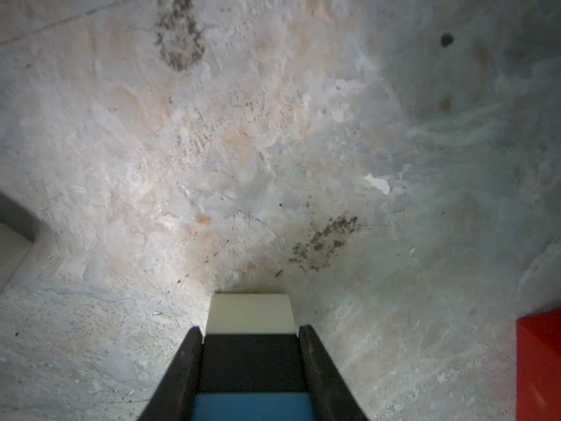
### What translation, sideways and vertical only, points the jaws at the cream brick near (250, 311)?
right: 0.1 cm, up: 0.5 cm

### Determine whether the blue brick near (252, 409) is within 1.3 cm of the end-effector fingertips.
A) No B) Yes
A

